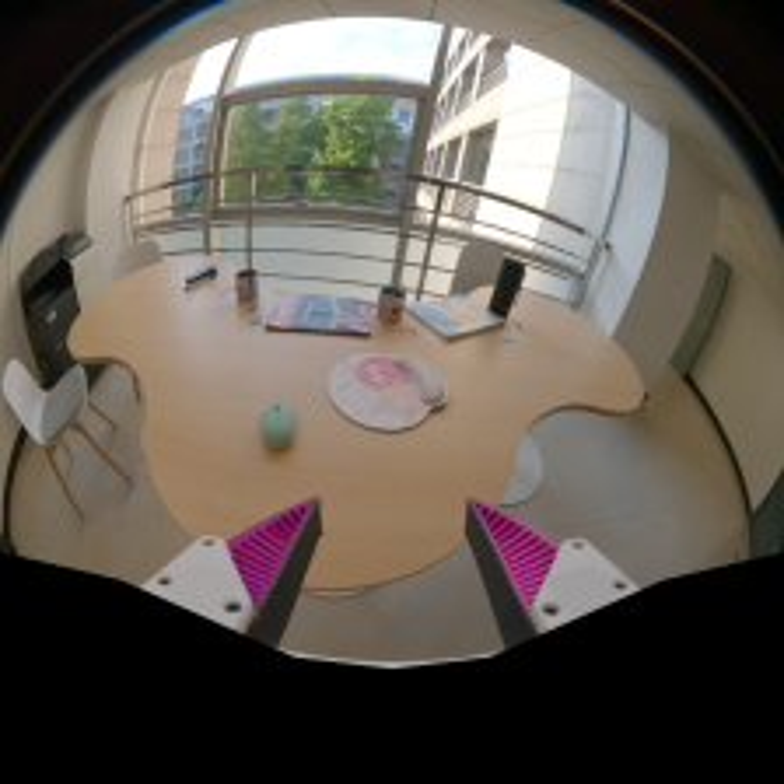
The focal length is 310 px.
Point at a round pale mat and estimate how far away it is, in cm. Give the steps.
Position in the image: (376, 390)
Edges: (330, 393), (446, 393)
Size in the image = 446 - 330 = 116 px
Actual size ≈ 23.1 cm
Depth = focal length * actual size / size in the image = 310 * 23.1 / 116 = 61.7 cm
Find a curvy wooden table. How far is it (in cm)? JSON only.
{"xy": [211, 474], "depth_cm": 41.2}
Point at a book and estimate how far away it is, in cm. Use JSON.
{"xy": [463, 309], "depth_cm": 96.3}
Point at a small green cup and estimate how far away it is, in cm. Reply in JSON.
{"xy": [281, 428], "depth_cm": 46.8}
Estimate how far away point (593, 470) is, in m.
1.525
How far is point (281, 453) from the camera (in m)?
0.472
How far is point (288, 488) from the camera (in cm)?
42.8
